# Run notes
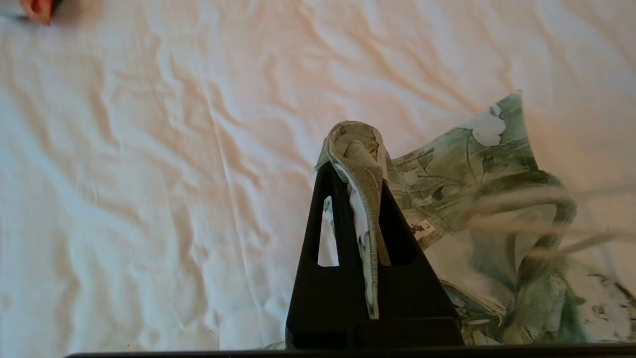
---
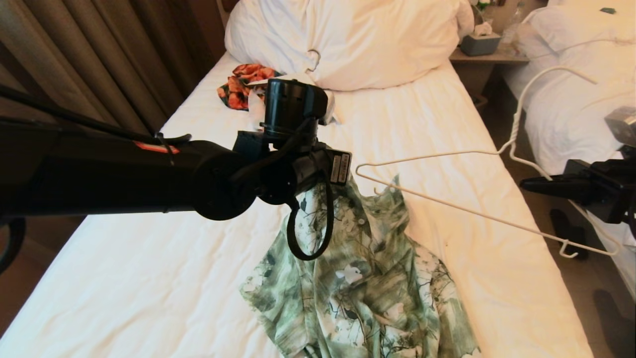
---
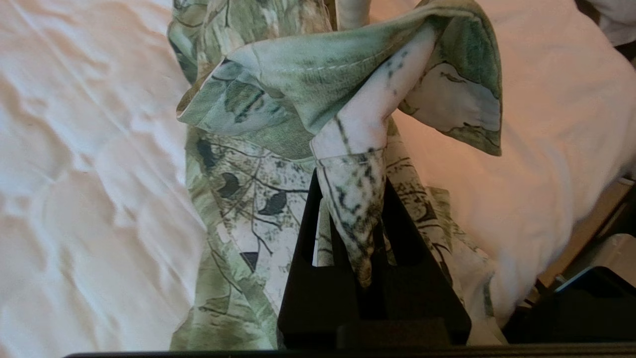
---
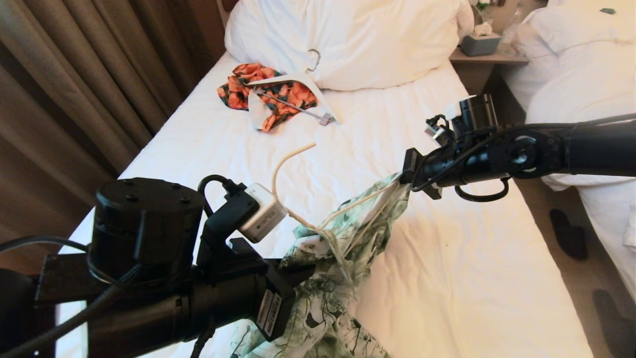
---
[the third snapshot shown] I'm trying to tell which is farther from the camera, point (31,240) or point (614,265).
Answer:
Point (614,265)
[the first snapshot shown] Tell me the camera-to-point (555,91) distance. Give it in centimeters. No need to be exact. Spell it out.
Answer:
Thirty-seven centimetres
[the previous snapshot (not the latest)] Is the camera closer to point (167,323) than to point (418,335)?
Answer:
Nope
